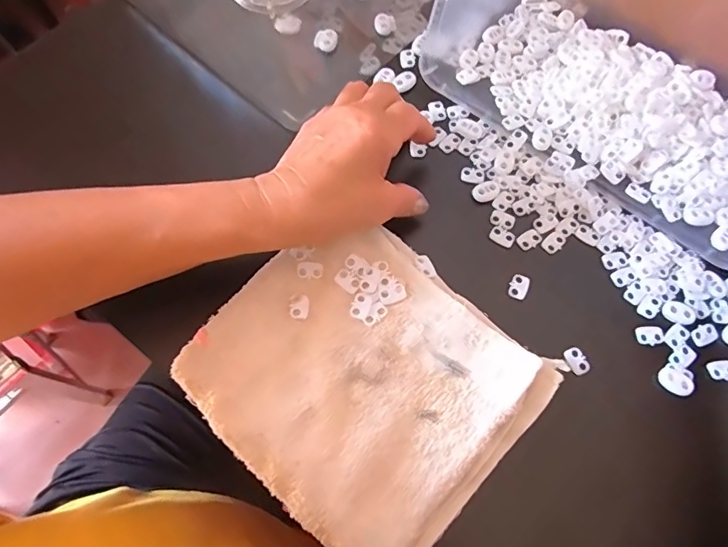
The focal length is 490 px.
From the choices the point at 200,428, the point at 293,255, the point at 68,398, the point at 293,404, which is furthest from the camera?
the point at 68,398

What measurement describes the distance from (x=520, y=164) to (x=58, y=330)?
1.05m

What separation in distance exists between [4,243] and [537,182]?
1.150ft

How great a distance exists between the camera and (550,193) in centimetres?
37.9

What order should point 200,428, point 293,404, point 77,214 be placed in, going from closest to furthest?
1. point 77,214
2. point 293,404
3. point 200,428

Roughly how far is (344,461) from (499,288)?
0.16 m

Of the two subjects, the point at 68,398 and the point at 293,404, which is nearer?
the point at 293,404

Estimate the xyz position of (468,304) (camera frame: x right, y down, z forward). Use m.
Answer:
(0.071, 0.021, 0.328)

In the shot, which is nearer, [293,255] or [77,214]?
[77,214]

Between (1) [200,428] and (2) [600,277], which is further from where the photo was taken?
(1) [200,428]

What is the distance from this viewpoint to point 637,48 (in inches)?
16.39

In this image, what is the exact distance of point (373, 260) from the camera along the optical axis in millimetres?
339

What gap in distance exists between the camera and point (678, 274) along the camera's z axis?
35.5 cm

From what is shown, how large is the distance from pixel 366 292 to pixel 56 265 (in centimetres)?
18.1

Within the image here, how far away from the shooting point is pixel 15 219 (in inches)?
10.30

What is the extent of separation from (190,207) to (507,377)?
218 mm

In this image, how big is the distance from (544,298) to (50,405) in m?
1.03

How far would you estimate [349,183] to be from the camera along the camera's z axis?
0.948 ft

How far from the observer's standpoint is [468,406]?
0.31 meters

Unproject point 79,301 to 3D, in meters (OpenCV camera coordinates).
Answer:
(-0.163, 0.016, 0.283)

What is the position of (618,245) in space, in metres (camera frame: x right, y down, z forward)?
(0.192, -0.021, 0.364)

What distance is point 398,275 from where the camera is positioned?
33.8 cm

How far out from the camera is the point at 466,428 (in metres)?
0.30
